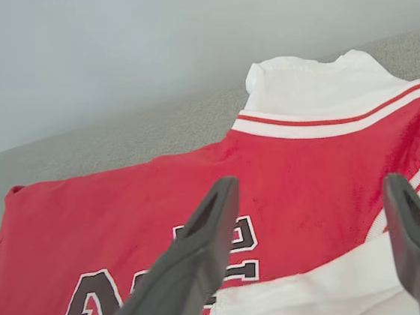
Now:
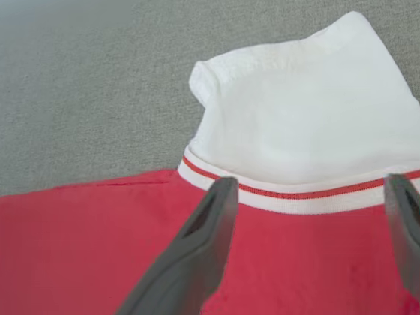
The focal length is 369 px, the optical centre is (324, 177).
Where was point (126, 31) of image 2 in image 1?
[187, 127]
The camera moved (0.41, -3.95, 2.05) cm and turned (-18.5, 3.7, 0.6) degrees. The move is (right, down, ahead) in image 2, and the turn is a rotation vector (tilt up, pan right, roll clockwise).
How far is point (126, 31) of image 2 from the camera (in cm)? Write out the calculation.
Same point in image 1: (187, 127)
Lens distortion: small
With the camera's turn undone = (187, 127) rotated by (18.5, -3.7, -0.6) degrees = (141, -6)
Shift in y = -6 - 31 = -37 px
Pixels from centre = -6 - 177 = -183 px
Depth = (focal length * move down - pixels from centre * move ahead) / shift = (369 * (-3.95) - (-183) * 2.05) / (-37) = (-1457.55 - (-375.15)) / (-37) = -1082.4 / (-37) = 29.3 cm
